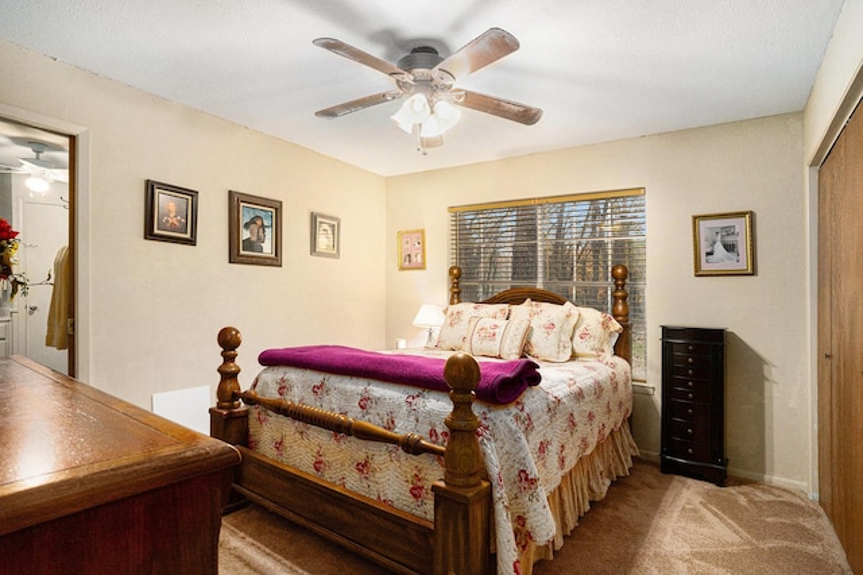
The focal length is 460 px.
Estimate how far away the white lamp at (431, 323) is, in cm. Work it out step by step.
Opposite edges: (441, 305), (426, 347)
Real size ≈ 40.4 cm
Size in the image = √((441 − 426)² + (347 − 305)²) = 45 px
Depth = focal length × real size / size in the image = 460 × 40.4 / 45 = 413.0 cm
